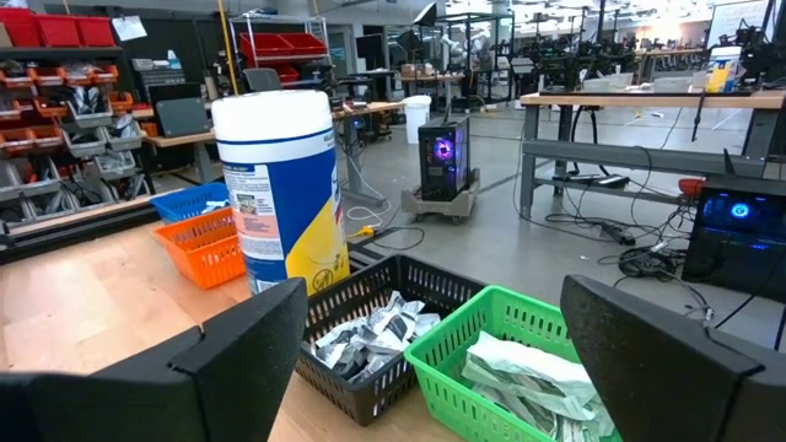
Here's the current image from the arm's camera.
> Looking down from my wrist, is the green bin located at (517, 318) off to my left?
no
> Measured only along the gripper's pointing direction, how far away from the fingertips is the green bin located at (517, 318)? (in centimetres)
17.3 centimetres
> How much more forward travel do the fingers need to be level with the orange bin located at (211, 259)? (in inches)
12.0 inches
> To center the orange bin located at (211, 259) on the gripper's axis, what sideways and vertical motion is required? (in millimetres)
left: 217 millimetres, then down: 139 millimetres
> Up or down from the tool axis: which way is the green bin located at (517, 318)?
down
